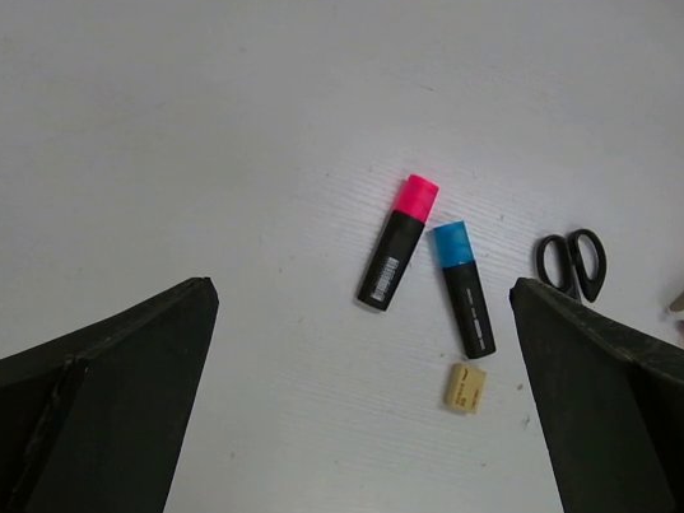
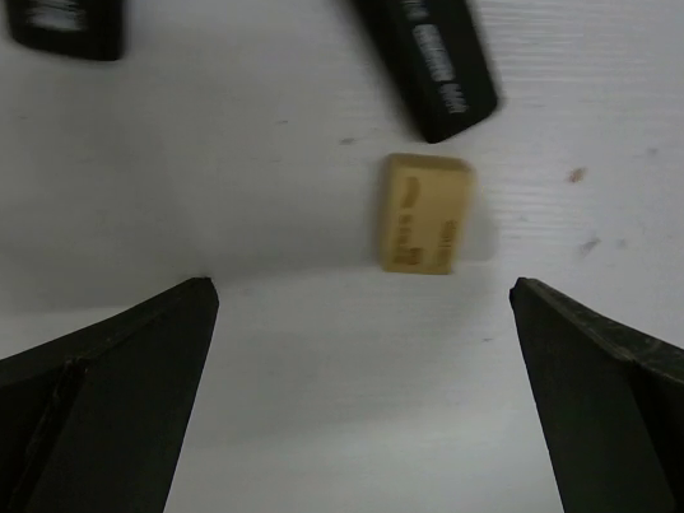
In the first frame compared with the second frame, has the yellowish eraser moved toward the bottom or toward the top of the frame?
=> toward the bottom
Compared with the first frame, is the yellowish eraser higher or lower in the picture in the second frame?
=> higher
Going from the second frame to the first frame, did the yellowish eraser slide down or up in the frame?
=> down
